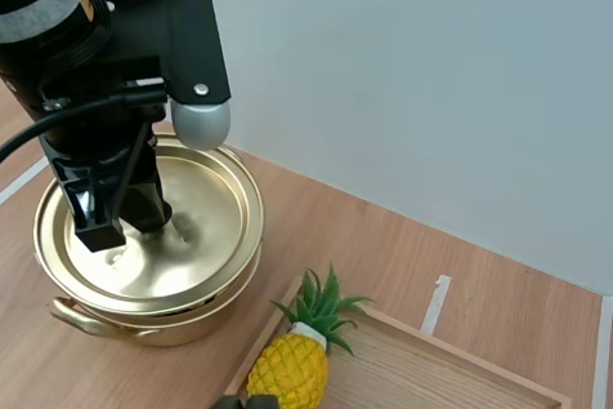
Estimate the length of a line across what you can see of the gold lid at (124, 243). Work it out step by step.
True size ≈ 17.1 cm
Edges: (50, 277), (256, 184)
Size in pixels = √((256 - 50)² + (277 - 184)²) = 226 px
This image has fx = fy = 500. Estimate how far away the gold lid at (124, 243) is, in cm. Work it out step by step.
Depth = focal length × true size / size in pixels = 500 × 17.1 / 226 = 37.8 cm
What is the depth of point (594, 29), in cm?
34.2
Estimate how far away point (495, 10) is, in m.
0.36
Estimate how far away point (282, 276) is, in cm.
48.8
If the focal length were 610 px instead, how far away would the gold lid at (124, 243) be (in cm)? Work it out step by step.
Depth = focal length × true size / size in pixels = 610 × 17.1 / 226 = 46.2 cm
